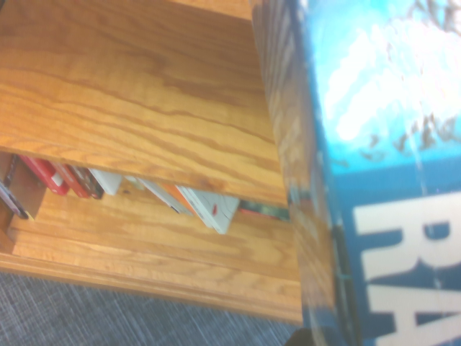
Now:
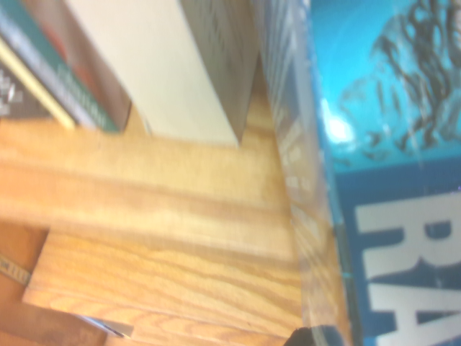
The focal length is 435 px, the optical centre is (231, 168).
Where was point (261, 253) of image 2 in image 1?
out of view
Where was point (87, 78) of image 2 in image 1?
out of view
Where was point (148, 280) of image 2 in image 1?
[51, 124]
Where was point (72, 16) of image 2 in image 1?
out of view
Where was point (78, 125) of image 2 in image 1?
out of view
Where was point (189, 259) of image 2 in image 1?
[88, 111]
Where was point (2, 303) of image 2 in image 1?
out of view
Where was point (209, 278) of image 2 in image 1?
[104, 125]
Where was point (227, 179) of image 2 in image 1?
out of view
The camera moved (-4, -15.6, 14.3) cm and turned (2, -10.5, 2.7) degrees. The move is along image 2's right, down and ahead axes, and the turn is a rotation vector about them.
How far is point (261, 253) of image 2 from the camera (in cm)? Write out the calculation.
Same point in image 1: out of view, so can't triangulate
Estimated depth ≈ 17.0 cm
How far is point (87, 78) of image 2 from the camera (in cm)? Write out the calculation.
Same point in image 1: out of view, so can't triangulate
Estimated depth ≈ 16.9 cm
